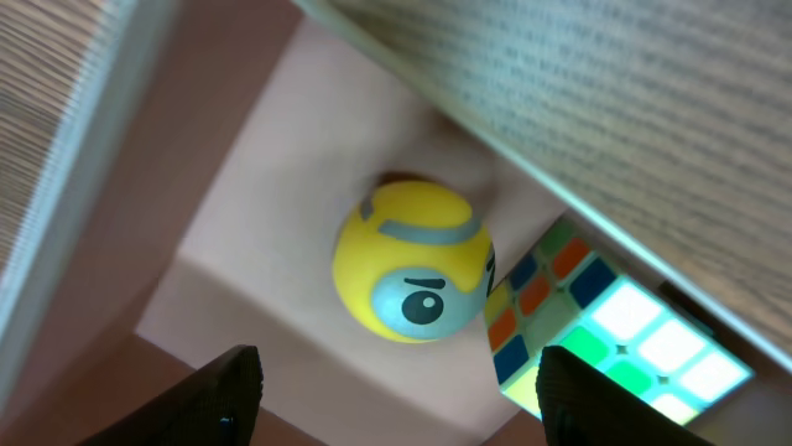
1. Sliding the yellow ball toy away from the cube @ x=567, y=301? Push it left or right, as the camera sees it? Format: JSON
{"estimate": "left"}
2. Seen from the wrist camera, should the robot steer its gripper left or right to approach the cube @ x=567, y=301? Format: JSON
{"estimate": "right"}
